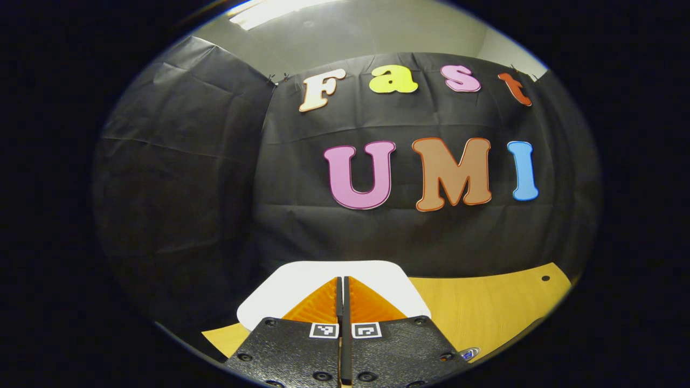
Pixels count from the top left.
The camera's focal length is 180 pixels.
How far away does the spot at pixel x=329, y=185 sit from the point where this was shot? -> Approx. 74.5 centimetres
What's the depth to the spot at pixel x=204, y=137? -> Approx. 45.4 centimetres
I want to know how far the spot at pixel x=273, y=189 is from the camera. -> Approx. 82.0 centimetres
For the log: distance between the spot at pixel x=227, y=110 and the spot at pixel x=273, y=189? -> Approx. 51.1 centimetres
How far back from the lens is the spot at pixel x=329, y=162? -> Approx. 73.9 centimetres
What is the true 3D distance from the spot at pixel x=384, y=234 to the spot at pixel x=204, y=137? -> Approx. 85.6 centimetres
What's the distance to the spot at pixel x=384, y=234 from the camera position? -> Approx. 67.3 centimetres
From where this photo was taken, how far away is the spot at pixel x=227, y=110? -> Approx. 53.4 centimetres
